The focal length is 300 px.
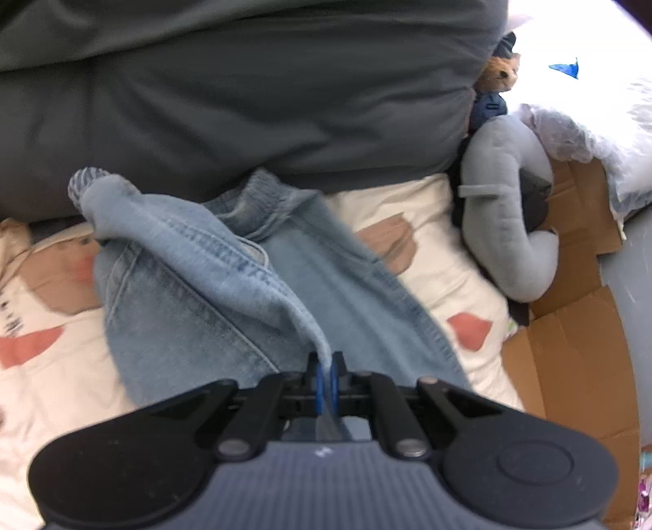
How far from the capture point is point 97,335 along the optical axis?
0.254 metres

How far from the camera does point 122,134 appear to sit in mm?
247

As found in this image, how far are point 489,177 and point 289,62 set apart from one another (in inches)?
11.79

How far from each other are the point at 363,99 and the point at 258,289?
268 millimetres

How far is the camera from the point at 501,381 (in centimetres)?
40.3

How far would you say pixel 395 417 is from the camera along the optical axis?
76 millimetres

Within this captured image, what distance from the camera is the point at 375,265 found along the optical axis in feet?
1.131

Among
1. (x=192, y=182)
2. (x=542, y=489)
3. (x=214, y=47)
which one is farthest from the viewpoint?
(x=192, y=182)

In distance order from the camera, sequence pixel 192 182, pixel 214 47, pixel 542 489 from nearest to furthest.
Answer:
1. pixel 542 489
2. pixel 214 47
3. pixel 192 182

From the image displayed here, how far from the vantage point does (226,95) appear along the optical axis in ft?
0.833

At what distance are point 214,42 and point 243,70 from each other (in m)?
0.045

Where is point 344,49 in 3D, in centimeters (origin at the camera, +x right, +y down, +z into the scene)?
(2.1, -24.5, 23.5)

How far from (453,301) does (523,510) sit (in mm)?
392

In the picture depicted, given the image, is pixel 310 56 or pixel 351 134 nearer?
pixel 310 56

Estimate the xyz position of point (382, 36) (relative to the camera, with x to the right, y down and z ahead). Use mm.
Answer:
(60, -263, 227)

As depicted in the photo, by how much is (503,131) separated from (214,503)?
508 millimetres

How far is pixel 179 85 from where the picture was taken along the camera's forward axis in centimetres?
22.9

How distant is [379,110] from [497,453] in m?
0.354

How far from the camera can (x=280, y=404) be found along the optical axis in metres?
0.092

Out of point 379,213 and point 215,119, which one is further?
point 379,213

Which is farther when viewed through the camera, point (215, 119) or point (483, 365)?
point (483, 365)

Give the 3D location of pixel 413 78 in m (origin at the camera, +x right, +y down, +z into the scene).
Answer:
(0.103, -0.249, 0.279)

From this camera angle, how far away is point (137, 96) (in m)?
0.224
